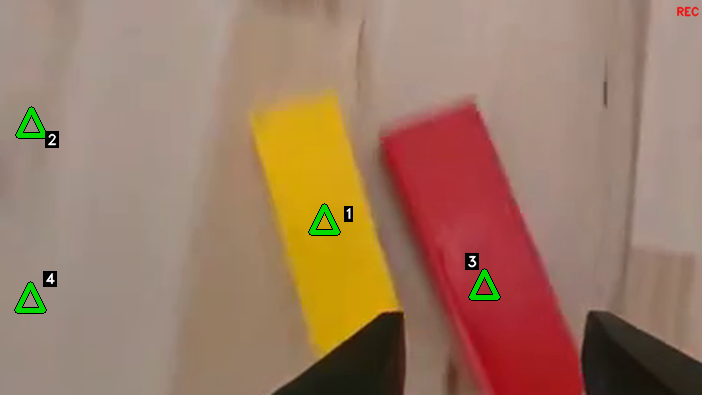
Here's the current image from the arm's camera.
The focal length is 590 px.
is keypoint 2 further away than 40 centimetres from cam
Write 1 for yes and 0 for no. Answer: 0
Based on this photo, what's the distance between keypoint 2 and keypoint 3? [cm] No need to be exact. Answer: 13 centimetres
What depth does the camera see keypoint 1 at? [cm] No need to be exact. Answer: 16 centimetres
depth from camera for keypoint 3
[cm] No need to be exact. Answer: 16 centimetres
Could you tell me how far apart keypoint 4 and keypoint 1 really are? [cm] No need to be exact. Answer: 8 centimetres
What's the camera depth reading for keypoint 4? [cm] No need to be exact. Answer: 17 centimetres
